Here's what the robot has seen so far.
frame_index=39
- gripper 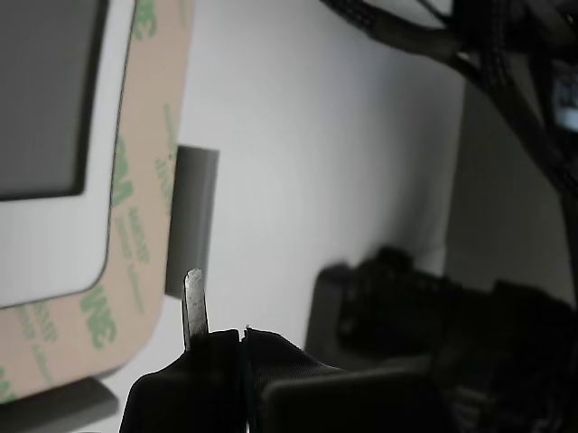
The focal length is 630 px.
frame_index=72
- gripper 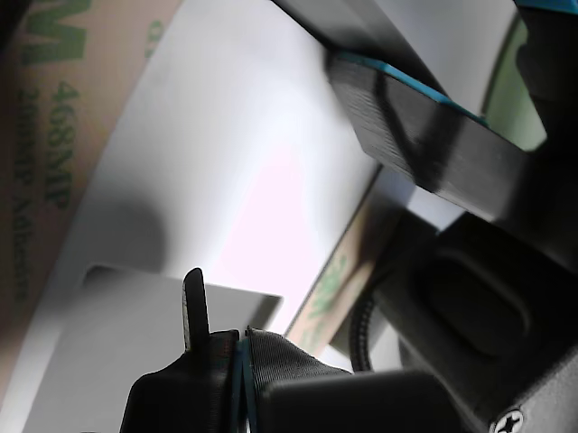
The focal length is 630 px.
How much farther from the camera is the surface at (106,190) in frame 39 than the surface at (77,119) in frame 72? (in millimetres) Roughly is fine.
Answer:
89 millimeters
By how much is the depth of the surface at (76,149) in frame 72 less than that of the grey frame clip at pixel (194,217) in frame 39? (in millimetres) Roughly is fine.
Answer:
120 millimeters
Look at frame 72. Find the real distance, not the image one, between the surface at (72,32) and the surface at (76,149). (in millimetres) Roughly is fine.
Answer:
23 millimeters
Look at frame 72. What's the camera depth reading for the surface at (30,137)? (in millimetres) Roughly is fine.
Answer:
93 millimeters
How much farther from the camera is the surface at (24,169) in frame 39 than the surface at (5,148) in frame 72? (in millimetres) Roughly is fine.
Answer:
69 millimeters
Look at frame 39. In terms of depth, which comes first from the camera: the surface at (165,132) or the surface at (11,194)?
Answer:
The surface at (11,194)
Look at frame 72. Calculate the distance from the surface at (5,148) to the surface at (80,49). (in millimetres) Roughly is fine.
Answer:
20 millimeters
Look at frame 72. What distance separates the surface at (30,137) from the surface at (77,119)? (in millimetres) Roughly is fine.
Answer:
10 millimeters
